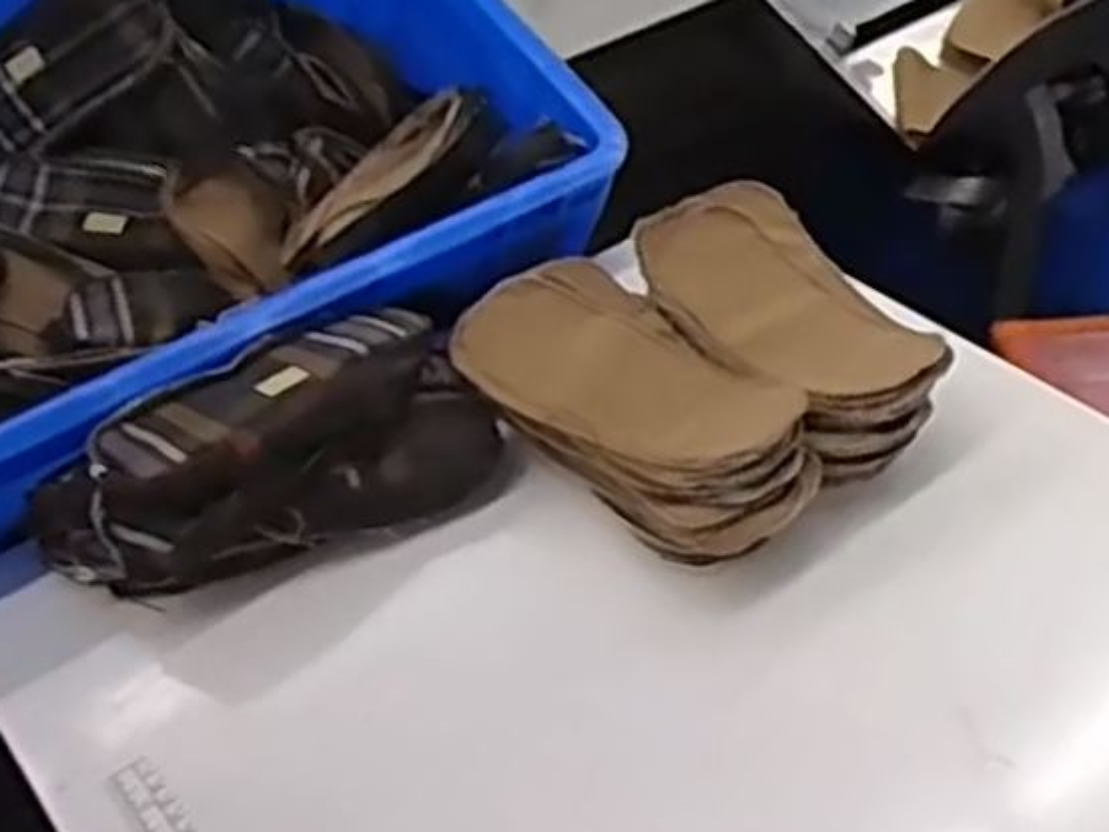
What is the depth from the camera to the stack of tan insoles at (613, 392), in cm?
66.5
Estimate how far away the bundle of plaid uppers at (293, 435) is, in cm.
65.5
